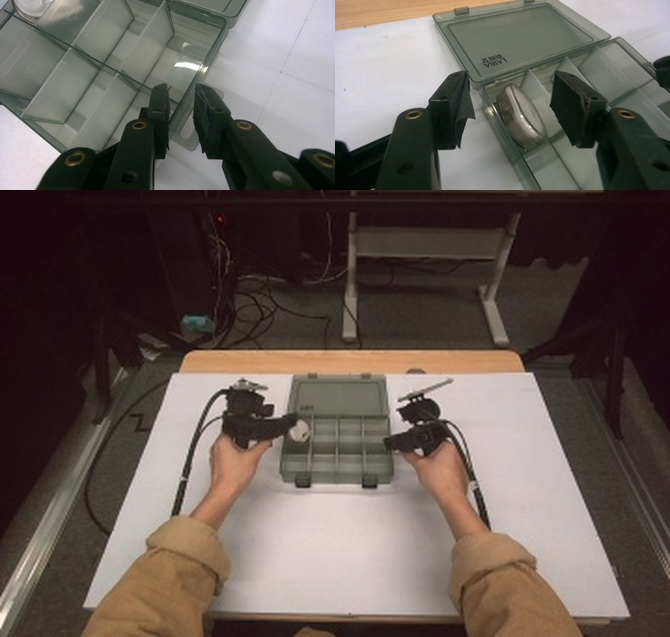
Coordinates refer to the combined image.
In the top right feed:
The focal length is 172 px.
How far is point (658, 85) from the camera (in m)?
0.197
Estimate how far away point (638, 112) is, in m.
0.180
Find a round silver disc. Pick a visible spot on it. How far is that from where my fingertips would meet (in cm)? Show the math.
Where the fingertips would meet: pixel (510, 87), depth ≈ 10.8 cm
Round silver disc: pixel (522, 116), depth ≈ 13.2 cm
Ahead = object depth − fingertip depth = 13.2 − 10.8 = 2.4 cm
Right of the fingertips ≈ 1.1 cm
Down from the fingertips ≈ 2.1 cm
Total distance = √(ahead² + right² + down²) = √(2.4² + 1.1² + 2.1²) = 3.4 cm
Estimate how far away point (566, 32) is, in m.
0.268
